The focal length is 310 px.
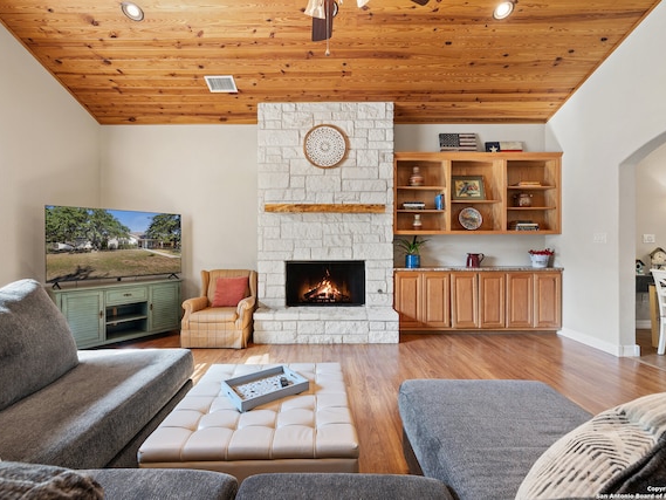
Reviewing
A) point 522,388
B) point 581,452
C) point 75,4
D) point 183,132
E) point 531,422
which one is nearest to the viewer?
point 581,452

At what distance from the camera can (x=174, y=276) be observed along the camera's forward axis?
165 inches

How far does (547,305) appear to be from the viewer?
4099 millimetres

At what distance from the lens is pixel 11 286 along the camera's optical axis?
5.56 feet

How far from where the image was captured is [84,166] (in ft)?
13.1

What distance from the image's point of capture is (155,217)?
394cm

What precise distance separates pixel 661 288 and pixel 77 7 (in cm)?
642

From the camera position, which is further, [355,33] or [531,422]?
[355,33]

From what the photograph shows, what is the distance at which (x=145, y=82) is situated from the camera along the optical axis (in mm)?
3642

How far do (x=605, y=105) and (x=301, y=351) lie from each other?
14.0ft

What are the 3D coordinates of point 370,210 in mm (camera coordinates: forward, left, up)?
(3917, -463, 502)

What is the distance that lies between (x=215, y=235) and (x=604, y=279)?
15.7 ft

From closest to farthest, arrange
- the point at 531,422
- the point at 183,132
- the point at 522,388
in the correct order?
1. the point at 531,422
2. the point at 522,388
3. the point at 183,132

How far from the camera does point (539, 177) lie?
14.7 feet

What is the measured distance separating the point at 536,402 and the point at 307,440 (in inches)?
39.9

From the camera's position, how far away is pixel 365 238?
4.08m

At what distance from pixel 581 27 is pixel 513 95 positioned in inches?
34.5

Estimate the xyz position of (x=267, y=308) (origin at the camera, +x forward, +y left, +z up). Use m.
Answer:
(3.97, 0.86, -0.76)

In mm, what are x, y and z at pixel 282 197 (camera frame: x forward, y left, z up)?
(3978, 660, 682)

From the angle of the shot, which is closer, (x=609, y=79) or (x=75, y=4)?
(x=75, y=4)

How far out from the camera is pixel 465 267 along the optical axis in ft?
13.8

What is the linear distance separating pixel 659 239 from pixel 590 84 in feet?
8.19

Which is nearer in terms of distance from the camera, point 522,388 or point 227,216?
point 522,388
